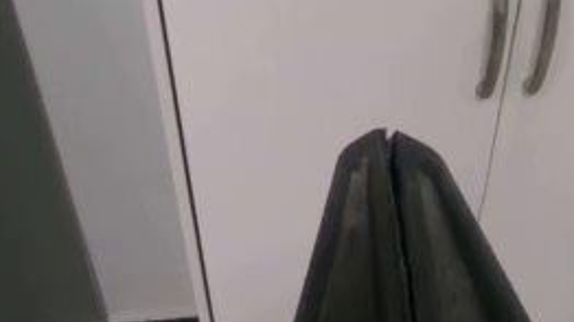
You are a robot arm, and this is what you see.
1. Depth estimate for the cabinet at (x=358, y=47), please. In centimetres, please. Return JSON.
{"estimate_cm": 52.4}
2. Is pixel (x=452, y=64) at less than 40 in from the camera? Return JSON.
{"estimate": true}
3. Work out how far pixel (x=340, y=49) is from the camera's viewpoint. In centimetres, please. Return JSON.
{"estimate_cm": 52.3}
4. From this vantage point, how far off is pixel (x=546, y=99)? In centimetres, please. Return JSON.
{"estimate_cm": 56.8}
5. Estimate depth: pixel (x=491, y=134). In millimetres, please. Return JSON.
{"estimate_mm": 582}
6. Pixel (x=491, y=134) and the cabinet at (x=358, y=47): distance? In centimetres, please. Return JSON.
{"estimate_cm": 14.4}
